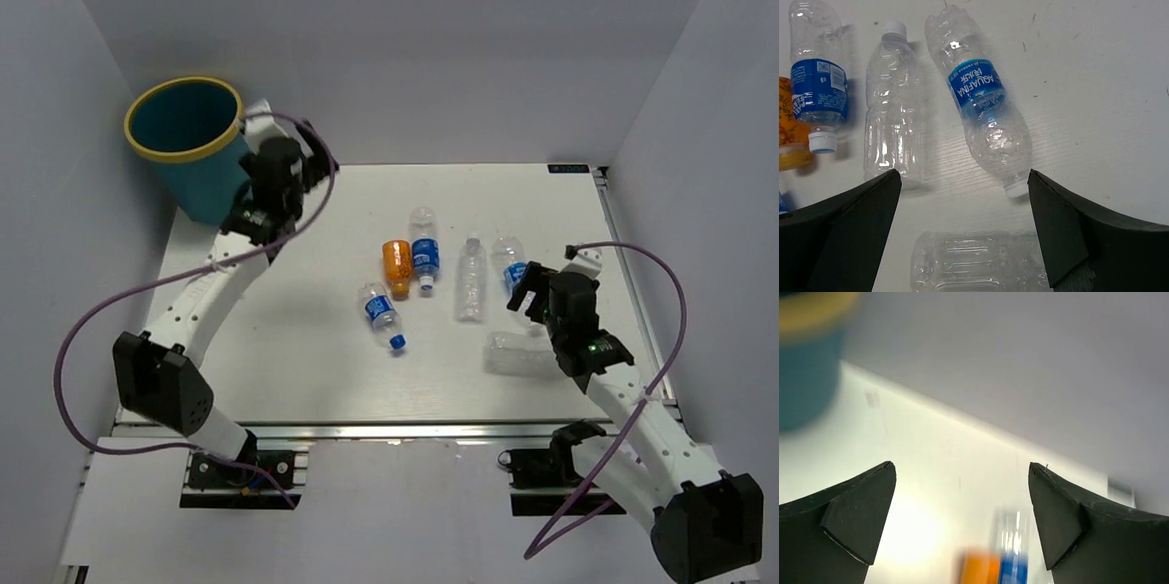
Q1. How far is point (812, 181) from me, looking through this camera? Tell me briefly.
A1. Point (812, 181) appears at a camera distance of 33.1 centimeters.

Q2. Say which is nearer to the lens: the Aquafina bottle located at (985, 112) or point (1091, 258). Tell me briefly.
A2. Depth-wise, of the Aquafina bottle located at (985, 112) and point (1091, 258), the nearer is point (1091, 258).

Q3. Is point (909, 99) nearer the camera than point (1079, 194), or is it the reverse? Tell me briefly.
A3. Of the two, point (909, 99) and point (1079, 194), the one nearest the camera is point (1079, 194).

Q4. Depth estimate for point (1020, 34), please. Tell me briefly.
A4. Point (1020, 34) sits 30.8 centimeters from the camera.

